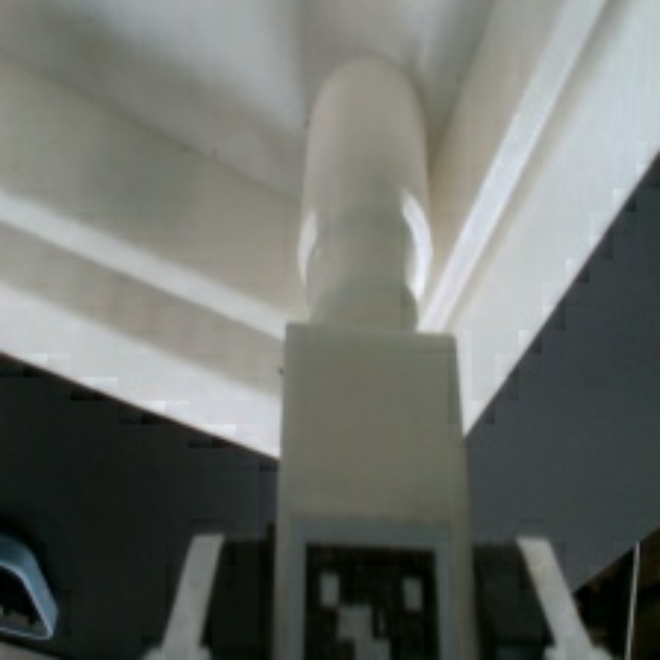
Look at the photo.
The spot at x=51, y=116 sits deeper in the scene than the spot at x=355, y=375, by five centimetres.
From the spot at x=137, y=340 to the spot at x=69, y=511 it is fifteen centimetres.
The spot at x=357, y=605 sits seven centimetres from the camera.
